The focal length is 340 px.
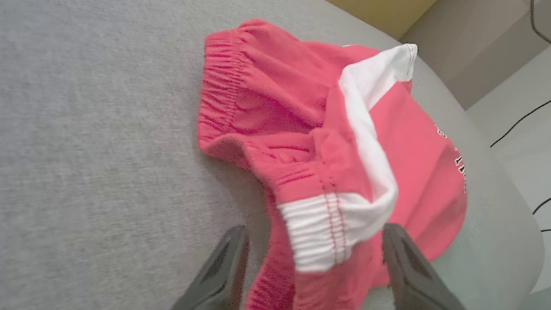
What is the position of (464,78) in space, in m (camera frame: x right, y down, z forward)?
(0.448, -0.184, 0.790)

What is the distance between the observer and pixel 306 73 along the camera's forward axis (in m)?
0.217

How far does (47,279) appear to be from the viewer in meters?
0.110

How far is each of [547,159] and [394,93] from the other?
78.6 centimetres

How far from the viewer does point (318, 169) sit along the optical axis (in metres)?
0.107

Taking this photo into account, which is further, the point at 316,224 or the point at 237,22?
the point at 237,22

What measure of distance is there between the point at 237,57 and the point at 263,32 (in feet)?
0.097

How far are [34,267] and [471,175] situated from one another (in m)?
0.477

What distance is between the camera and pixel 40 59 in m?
0.157

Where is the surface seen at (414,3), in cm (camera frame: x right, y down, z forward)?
(30.7, -33.2, 76.2)

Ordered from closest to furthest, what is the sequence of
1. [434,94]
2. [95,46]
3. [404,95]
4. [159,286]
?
1. [159,286]
2. [95,46]
3. [404,95]
4. [434,94]

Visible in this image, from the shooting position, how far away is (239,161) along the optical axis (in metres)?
0.179

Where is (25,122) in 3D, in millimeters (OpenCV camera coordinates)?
(-92, -12, 137)

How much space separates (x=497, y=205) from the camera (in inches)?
17.46

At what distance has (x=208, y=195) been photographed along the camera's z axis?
0.535ft

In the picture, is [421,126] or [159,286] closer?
[159,286]

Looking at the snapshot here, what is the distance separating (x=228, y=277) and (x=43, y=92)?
11.7 centimetres

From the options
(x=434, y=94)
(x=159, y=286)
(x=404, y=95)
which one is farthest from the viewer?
(x=434, y=94)

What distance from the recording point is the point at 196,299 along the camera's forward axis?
0.252ft

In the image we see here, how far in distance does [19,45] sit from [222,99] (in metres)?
0.085

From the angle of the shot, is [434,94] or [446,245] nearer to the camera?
[446,245]

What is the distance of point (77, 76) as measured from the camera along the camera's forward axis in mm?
162

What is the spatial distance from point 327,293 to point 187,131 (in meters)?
0.111
